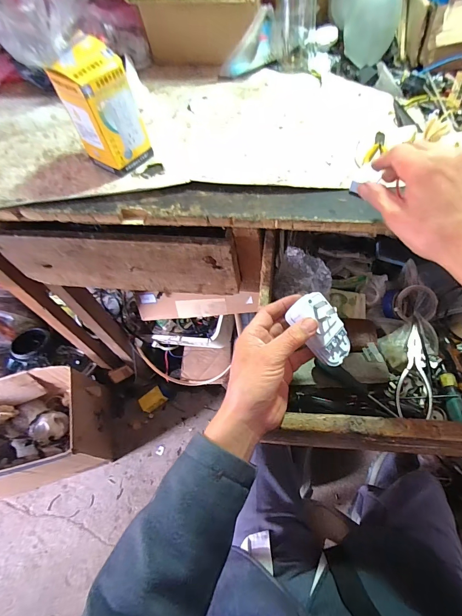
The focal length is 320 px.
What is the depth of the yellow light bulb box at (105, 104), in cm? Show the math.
Endpoints: (72, 45), (135, 168)
Physical size: about 18.2 cm
Apparent size = sqrt((135 - 72)^2 + (168 - 45)^2) = 138 px
Distance from the camera = focal length * physical size / apparent size = 320 * 18.2 / 138 = 42.2 cm
